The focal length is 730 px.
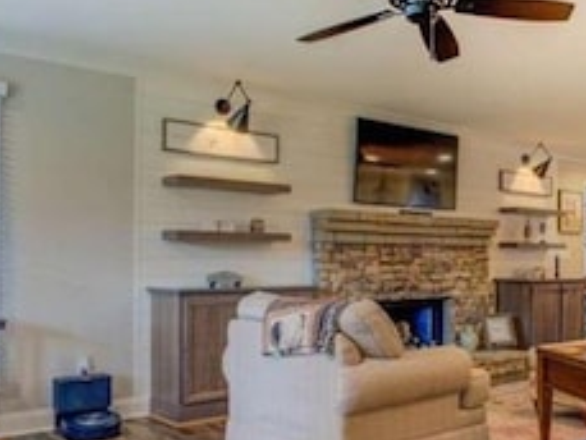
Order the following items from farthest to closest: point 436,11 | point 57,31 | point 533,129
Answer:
1. point 533,129
2. point 57,31
3. point 436,11

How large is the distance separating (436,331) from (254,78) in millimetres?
2916

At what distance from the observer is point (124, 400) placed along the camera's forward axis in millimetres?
5434

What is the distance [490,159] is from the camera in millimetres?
7817

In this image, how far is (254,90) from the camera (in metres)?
6.06

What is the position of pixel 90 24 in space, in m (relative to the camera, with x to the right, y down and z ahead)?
(-1.15, -1.16, 4.62)

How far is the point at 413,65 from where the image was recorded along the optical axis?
5151 millimetres

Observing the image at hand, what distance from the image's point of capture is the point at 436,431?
362 centimetres

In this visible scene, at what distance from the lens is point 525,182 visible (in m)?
8.08

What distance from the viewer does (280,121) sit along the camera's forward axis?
6.25 m

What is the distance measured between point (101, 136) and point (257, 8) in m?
1.79

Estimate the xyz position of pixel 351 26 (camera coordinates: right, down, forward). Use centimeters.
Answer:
(31, -94, 355)

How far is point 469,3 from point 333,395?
1844 millimetres

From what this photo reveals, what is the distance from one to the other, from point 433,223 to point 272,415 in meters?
3.49

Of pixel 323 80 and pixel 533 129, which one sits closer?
pixel 323 80

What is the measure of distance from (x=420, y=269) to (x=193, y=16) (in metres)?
3.38

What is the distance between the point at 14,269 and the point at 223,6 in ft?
7.33

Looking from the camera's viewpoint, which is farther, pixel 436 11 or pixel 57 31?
pixel 57 31

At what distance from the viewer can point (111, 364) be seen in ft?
17.7

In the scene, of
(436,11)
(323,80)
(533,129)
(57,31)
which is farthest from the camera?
(533,129)

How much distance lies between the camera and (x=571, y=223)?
8.72 m

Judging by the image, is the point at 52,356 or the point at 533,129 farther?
the point at 533,129

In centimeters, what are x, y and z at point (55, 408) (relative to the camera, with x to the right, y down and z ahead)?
(-149, 122, 502)
